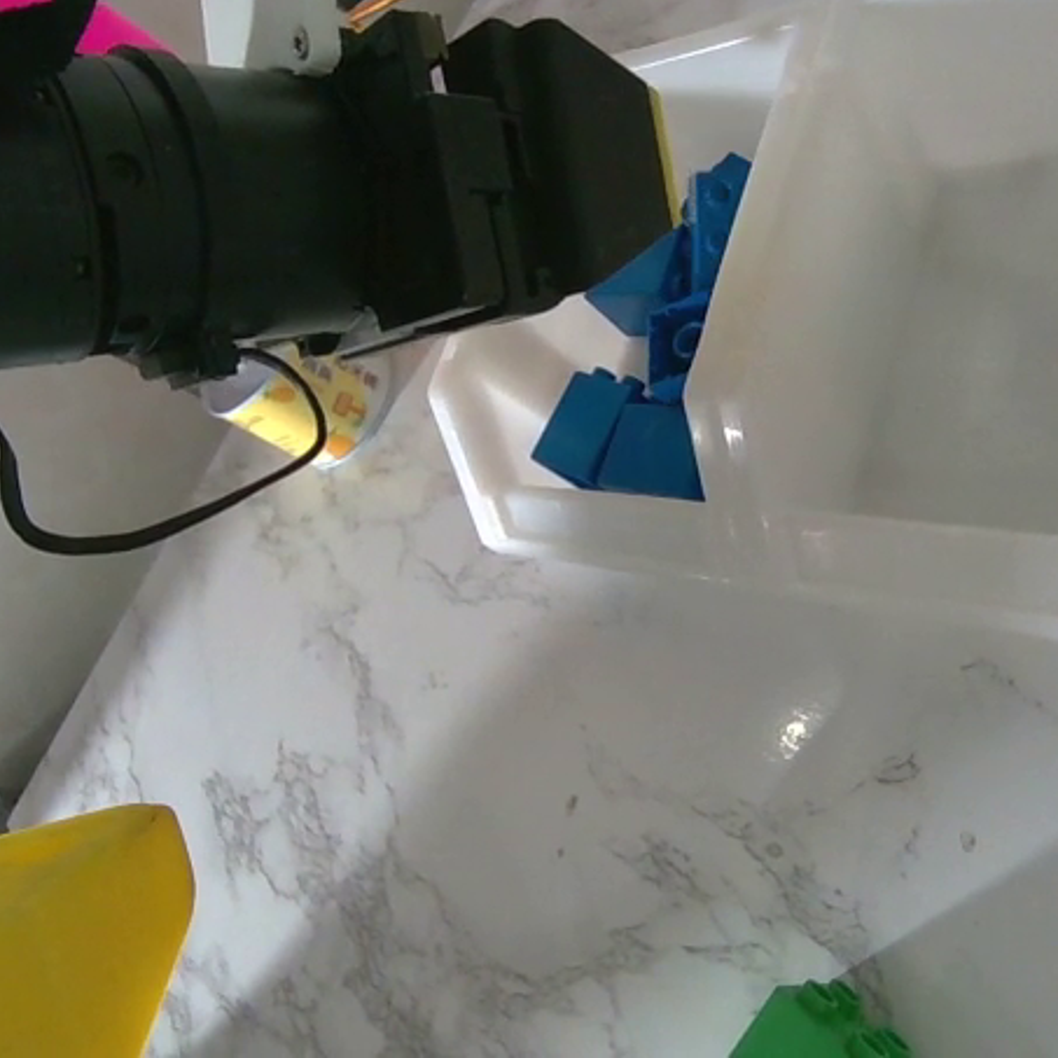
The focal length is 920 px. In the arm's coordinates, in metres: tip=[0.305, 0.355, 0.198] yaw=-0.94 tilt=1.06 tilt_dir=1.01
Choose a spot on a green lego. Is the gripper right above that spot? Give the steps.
Green lego: pixel (809, 1021)
Going straight down, the gripper lands at: (1052, 954)
Offset right in the picture ~ -0.052 m
Offset up in the picture ~ -0.015 m
Picture right, in the arm's axes = (cos(yaw), sin(yaw)) = (cos(-0.94), sin(-0.94)) = (0.590, -0.808)
Picture up, in the arm's axes = (-sin(yaw), cos(yaw)) = (0.808, 0.590)
Move = offset right * picture right + offset up * picture up = -0.052 * (0.590, -0.808) + (-0.015) * (0.808, 0.590) = (-0.043, 0.033) m
New position = tip + move = (0.305, 0.355) + (-0.043, 0.033) = (0.262, 0.388) m
Distance to move = sqrt((-0.043)**2 + 0.033**2) = 0.054 m
Lined up (within 0.02 m)? 0.054 >= 0.02, so no
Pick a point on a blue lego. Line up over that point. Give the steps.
Blue lego: pixel (571, 449)
Going straight down, the gripper lands at: (1052, 954)
Offset right in the picture ~ -0.124 m
Offset up in the picture ~ 0.167 m
Picture right, in the arm's axes = (cos(yaw), sin(yaw)) = (cos(-0.94), sin(-0.94)) = (0.590, -0.808)
Picture up, in the arm's axes = (-sin(yaw), cos(yaw)) = (0.808, 0.590)
Move = offset right * picture right + offset up * picture up = -0.124 * (0.590, -0.808) + 0.167 * (0.808, 0.590) = (0.062, 0.199) m
New position = tip + move = (0.305, 0.355) + (0.062, 0.199) = (0.367, 0.554) m
Distance to move = sqrt(0.062**2 + 0.199**2) = 0.208 m
Lined up before moving (within 0.02 m)? 0.208 >= 0.02, so no
